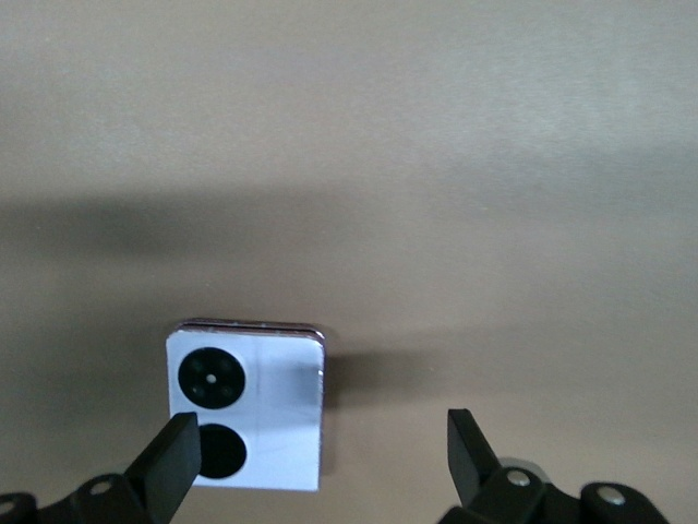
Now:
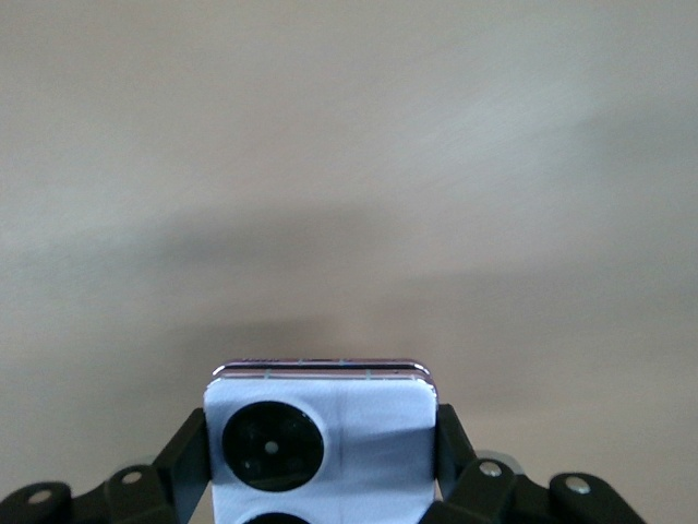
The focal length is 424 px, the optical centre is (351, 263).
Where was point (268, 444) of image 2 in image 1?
moved
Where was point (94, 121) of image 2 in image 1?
out of view
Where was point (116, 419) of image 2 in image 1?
[293, 219]
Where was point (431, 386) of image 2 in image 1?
moved
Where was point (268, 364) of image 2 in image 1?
moved
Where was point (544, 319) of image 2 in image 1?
out of view
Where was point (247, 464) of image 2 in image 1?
moved
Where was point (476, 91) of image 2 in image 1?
out of view
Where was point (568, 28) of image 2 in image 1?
out of view
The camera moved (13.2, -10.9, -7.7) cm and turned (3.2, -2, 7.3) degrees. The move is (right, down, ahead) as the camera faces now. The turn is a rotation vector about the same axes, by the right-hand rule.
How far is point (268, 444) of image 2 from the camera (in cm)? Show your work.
Same point in image 1: it moved, so can't triangulate
Depth by eye ≈ 12.9 cm
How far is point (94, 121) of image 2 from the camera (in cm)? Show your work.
Same point in image 1: out of view, so can't triangulate
Depth by eye ≈ 24.3 cm
